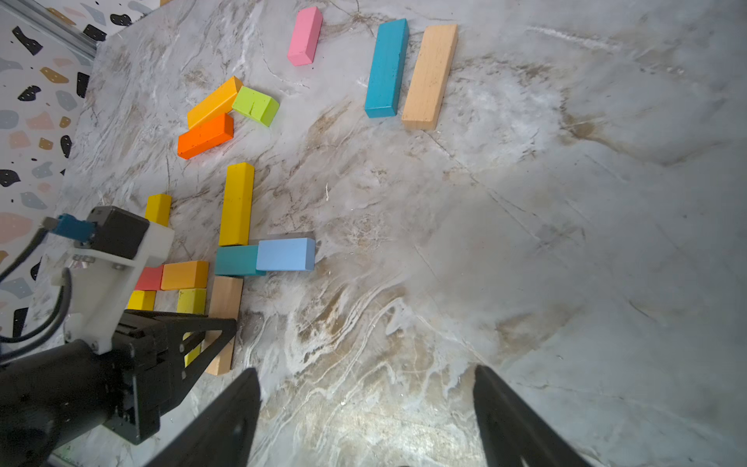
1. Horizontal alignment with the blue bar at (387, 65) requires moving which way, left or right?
Right.
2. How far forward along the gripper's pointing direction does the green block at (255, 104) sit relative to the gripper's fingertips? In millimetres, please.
282 millimetres.
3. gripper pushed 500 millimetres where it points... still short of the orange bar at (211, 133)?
No.
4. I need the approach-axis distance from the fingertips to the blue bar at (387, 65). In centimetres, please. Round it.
23 centimetres.
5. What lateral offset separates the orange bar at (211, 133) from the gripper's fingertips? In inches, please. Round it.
8 inches to the left.
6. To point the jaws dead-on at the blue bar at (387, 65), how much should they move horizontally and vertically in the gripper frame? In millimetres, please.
17 millimetres to the right, 109 millimetres up.
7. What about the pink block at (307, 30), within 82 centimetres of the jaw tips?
Yes.
